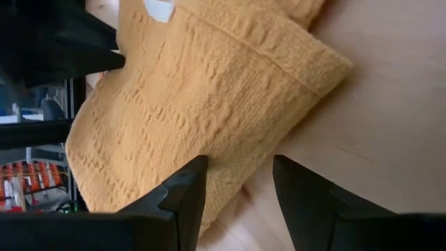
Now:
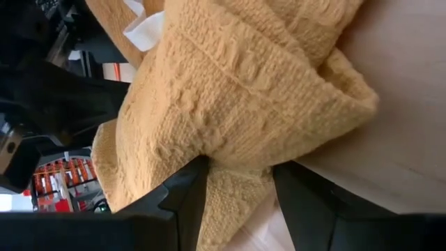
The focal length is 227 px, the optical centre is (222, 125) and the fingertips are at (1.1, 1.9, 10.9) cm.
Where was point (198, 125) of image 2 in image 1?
[211, 89]
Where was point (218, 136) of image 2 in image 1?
[225, 107]
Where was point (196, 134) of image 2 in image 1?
[206, 101]
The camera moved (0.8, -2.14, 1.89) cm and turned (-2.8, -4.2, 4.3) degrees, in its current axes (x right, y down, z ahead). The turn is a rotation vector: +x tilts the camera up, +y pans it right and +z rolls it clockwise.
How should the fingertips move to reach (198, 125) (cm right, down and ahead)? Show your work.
In image 1: (211, 89)
Lens distortion: small
Corrected for the turn = (211, 89) rotated by (2.8, 4.2, -4.3) degrees = (225, 78)
Disparity in y = 78 − 125 = -47 px
Pixels from centre = 78 − 125 = -47 px
Depth = (focal length × move down − pixels from centre × move ahead) ÷ disparity = (227 × (-2.14) − (-47) × 1.89) ÷ (-47) = (-485.78 − (-88.83)) ÷ (-47) = -396.95 ÷ (-47) = 8.4 cm
Right of the camera = (x − centre x) × depth ÷ focal length = (198 − 222) × 8.4 ÷ 227 = -0.9 cm
Down from the camera = (y − centre y) × depth ÷ focal length = (125 − 125) × 8.4 ÷ 227 = 0.0 cm
From the fingertips = (right, down, depth) − fingertips = (-0.9, 0.0, 8.4) − (1.1, 1.9, 10.9) = (-2.0, -1.9, -2.5) cm
Between the fingers? no
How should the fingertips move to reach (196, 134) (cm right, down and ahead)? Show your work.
In image 1: (206, 101)
Lens distortion: small
Corrected for the turn = (206, 101) rotated by (2.8, 4.2, -4.3) degrees = (220, 90)
Disparity in y = 90 − 134 = -44 px
Pixels from centre = 90 − 125 = -35 px
Depth = (focal length × move down − pixels from centre × move ahead) ÷ disparity = (227 × (-2.14) − (-35) × 1.89) ÷ (-44) = (-485.78 − (-66.15)) ÷ (-44) = -419.63 ÷ (-44) = 9.5 cm
Right of the camera = (x − centre x) × depth ÷ focal length = (196 − 222) × 9.5 ÷ 227 = -1.1 cm
Down from the camera = (y − centre y) × depth ÷ focal length = (134 − 125) × 9.5 ÷ 227 = 0.4 cm
From the fingertips = (right, down, depth) − fingertips = (-1.1, 0.4, 9.5) − (1.1, 1.9, 10.9) = (-2.2, -1.5, -1.4) cm
Between the fingers? no
